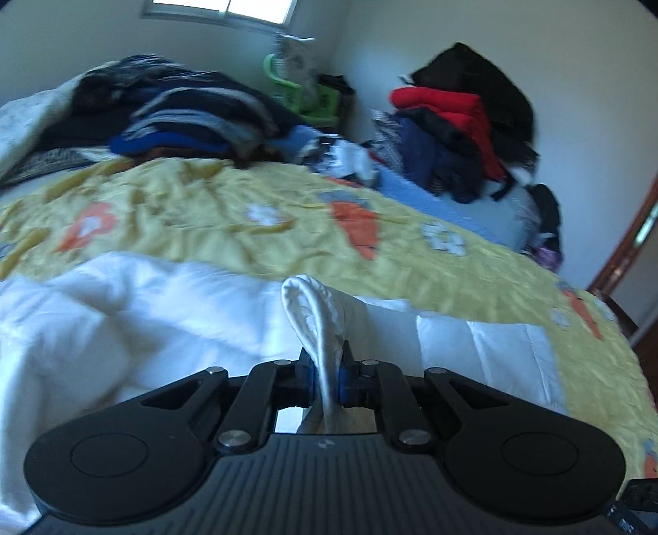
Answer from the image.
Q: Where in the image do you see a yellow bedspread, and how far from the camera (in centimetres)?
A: (198,206), 39 centimetres
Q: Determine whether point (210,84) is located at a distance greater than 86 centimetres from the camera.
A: No.
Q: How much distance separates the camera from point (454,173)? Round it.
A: 129 centimetres.
